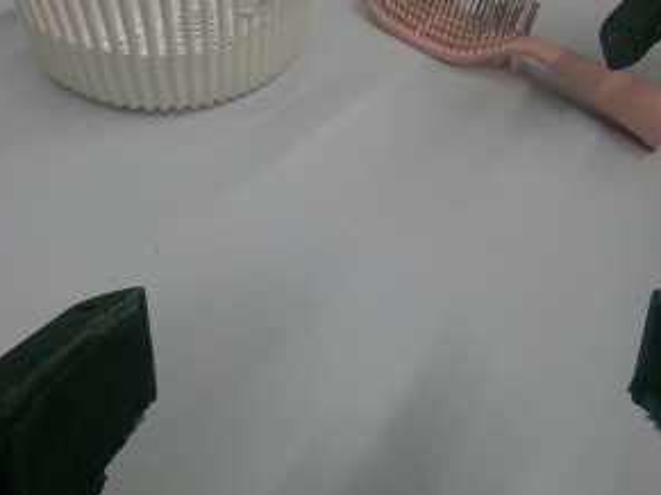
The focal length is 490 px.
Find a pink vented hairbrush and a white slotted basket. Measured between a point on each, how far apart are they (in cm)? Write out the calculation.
Pink vented hairbrush: pixel (469, 30), depth ~ 33.1 cm
White slotted basket: pixel (144, 53), depth ~ 21.6 cm
Difference across the image ~ 18.3 cm
Depth difference = 33.1 - 21.6 = 11.5 cm
Straight-line distance = sqrt(difference across the image**2 + depth difference**2) = sqrt(18.3**2 + 11.5**2) = 21.6 cm
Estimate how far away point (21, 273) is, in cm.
17.8
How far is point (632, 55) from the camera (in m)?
0.245
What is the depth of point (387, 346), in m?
0.179
